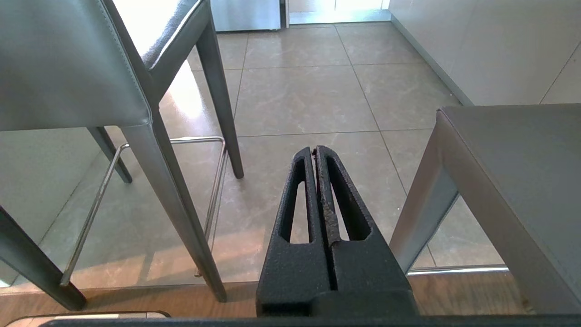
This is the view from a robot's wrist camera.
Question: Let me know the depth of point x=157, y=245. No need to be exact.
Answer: 835 millimetres.

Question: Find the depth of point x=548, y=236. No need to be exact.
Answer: 193 millimetres.

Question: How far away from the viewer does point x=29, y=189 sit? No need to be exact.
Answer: 814 millimetres.

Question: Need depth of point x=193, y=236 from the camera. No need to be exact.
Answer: 520 millimetres.

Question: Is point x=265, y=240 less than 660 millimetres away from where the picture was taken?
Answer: No.

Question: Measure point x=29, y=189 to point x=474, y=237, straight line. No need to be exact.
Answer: 1285 millimetres.

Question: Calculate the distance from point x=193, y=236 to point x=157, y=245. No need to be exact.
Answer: 394 millimetres.

